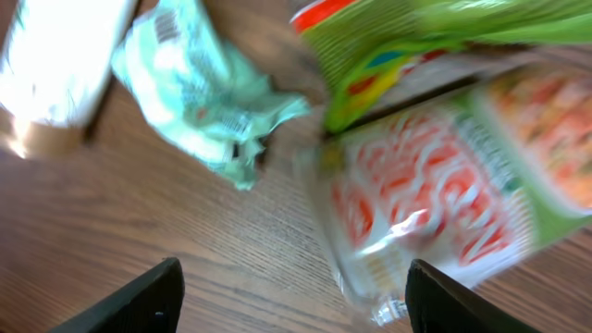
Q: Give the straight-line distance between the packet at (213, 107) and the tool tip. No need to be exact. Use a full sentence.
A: Right now, the packet at (213, 107) is 10cm from the gripper tips.
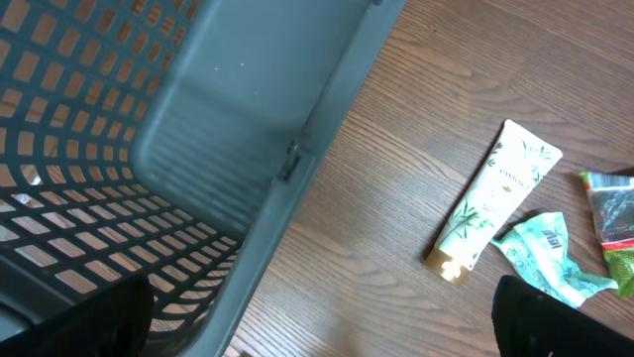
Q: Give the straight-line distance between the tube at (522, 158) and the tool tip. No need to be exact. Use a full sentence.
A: Right now, the tube is 39cm from the gripper tips.
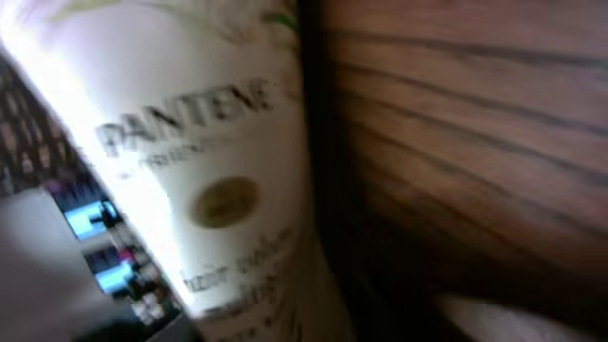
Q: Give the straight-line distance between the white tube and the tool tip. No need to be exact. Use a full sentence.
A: Right now, the white tube is 7cm from the gripper tips.
